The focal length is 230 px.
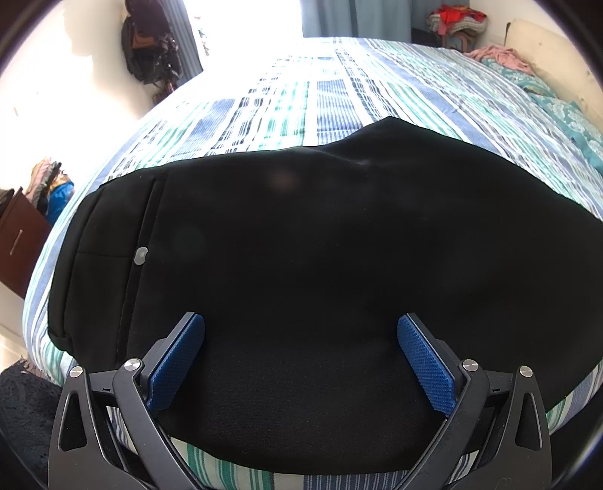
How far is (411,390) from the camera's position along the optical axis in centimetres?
8.5

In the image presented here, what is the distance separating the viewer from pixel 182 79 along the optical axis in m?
1.762

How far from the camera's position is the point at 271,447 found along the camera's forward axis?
73 mm

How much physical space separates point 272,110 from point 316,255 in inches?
11.07

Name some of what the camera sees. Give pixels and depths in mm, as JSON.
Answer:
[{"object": "small grey button", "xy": [141, 255], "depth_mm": 124}, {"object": "black fabric pants", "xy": [320, 271], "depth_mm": 119}]

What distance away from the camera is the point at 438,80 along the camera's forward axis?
0.431 meters

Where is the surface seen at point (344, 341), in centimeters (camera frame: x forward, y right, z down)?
(10.3, 2.1, 4.3)

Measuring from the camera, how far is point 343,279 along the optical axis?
118 mm

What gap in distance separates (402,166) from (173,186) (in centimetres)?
16.9

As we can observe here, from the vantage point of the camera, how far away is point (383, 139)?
0.171 metres

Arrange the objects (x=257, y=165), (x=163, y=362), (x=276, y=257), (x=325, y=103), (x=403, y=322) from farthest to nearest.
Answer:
(x=325, y=103), (x=257, y=165), (x=276, y=257), (x=403, y=322), (x=163, y=362)

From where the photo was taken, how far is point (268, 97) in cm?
34.5

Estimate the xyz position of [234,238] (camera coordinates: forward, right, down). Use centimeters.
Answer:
(12.8, -3.6, -0.6)

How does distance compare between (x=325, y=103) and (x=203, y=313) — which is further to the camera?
(x=325, y=103)

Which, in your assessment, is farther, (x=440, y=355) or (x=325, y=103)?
(x=325, y=103)

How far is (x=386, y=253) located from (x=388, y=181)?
5.8 cm

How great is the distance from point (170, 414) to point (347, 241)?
13.1 centimetres

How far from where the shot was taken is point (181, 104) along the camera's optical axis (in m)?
0.432
